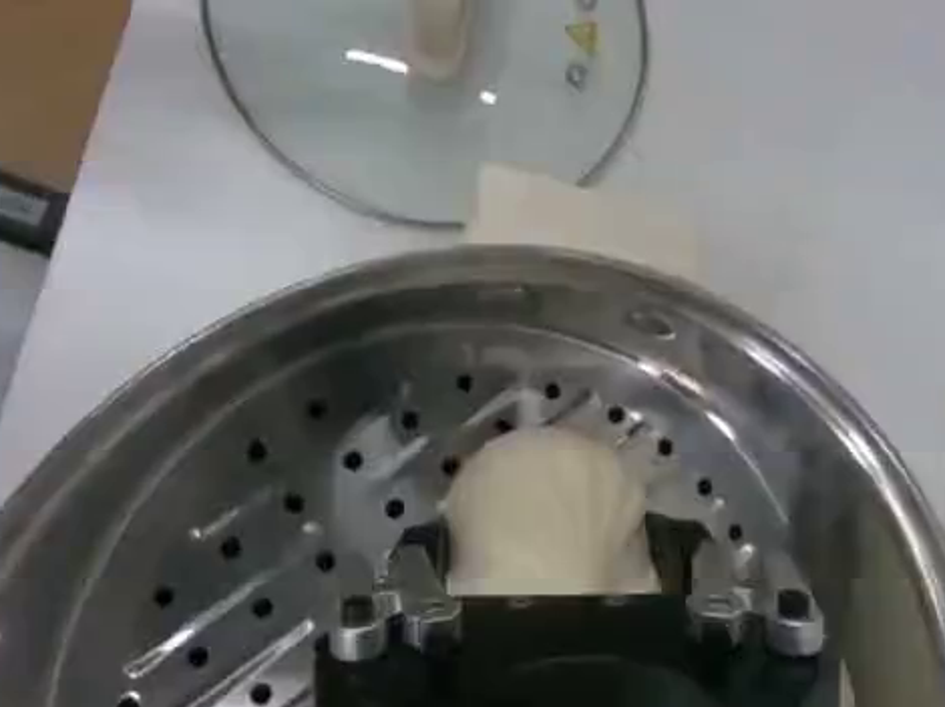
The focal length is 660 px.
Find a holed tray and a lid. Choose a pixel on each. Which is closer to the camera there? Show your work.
Holed tray: at (278, 543), depth ≈ 22.7 cm
Lid: at (415, 101), depth ≈ 40.5 cm
Depths: 22.7 < 40.5
Closer to the camera: holed tray
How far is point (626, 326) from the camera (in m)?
0.227
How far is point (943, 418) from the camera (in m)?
0.465
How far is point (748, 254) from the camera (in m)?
0.448
